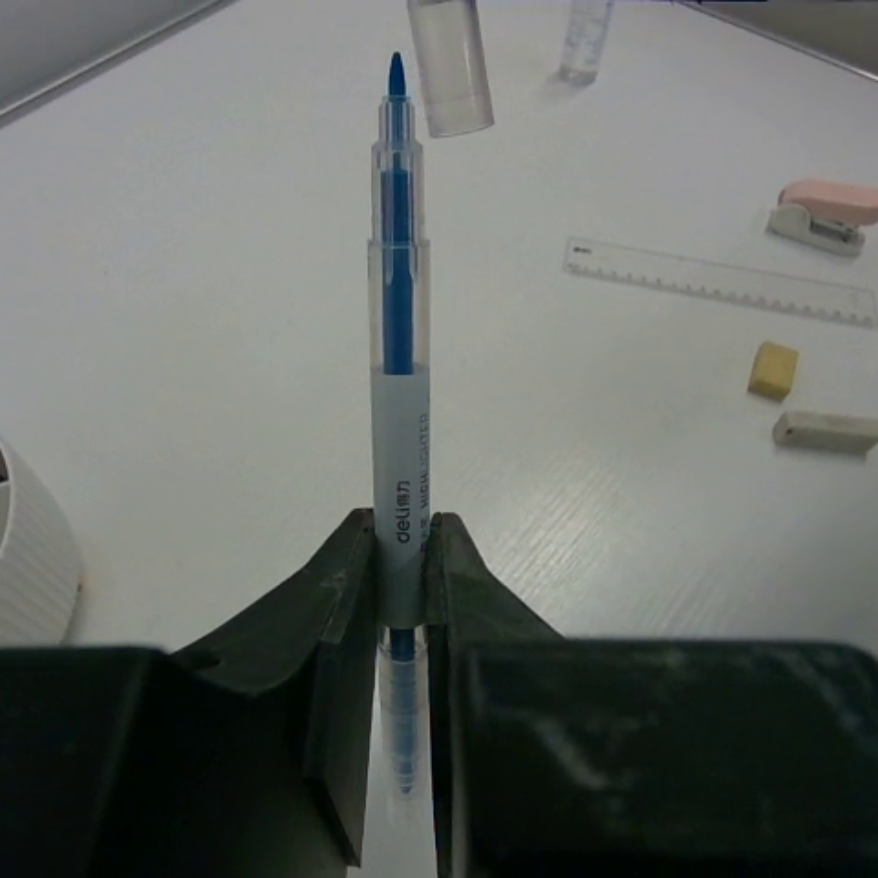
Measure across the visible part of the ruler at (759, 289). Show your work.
Real size ≈ 20.7 cm
Edge pixels: (566, 255), (874, 310)
Apparent size = √((874 - 566)² + (310 - 255)²) = 313 px
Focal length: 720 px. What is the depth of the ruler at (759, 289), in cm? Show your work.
Distance from the camera = focal length · real size / apparent size = 720 · 20.7 / 313 = 47.6 cm
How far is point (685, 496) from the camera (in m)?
0.393
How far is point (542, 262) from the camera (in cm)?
48.6
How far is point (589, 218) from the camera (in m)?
0.510
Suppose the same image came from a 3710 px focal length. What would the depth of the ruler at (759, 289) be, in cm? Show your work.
Distance from the camera = focal length · real size / apparent size = 3710 · 20.7 / 313 = 245.4 cm
